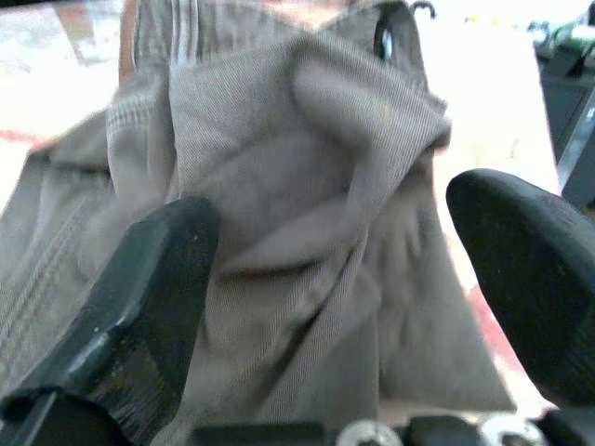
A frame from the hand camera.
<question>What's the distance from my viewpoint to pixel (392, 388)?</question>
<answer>Seen from the camera, pixel (392, 388) lies at a depth of 11.6 cm.</answer>
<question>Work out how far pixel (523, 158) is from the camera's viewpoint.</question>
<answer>Pixel (523, 158) lies at roughly 26.1 cm from the camera.</answer>
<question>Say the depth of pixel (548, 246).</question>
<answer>From the viewpoint of this photo, pixel (548, 246) is 6.4 cm away.</answer>
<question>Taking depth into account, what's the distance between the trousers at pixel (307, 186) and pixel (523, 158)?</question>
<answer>The actual distance between the trousers at pixel (307, 186) and pixel (523, 158) is close to 22.7 cm.</answer>
